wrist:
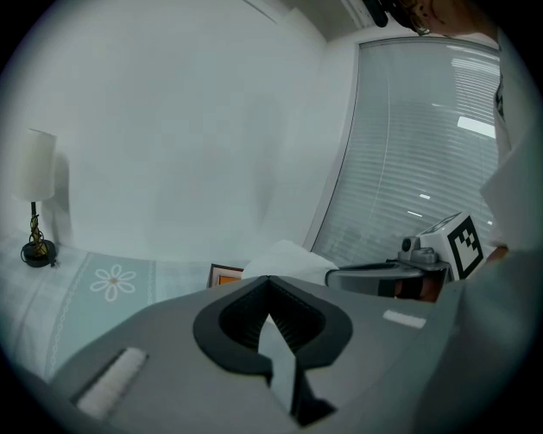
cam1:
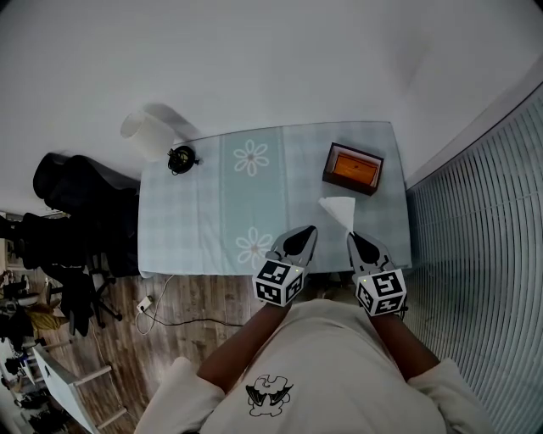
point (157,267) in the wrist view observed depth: 15.0 inches
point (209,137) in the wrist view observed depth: 16.3 inches
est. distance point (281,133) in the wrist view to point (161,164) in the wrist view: 22.1 inches
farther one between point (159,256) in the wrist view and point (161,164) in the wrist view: point (159,256) in the wrist view
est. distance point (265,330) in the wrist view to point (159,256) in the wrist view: 18.8 inches
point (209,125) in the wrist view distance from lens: 15.7 inches
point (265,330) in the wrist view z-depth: 13.0 inches
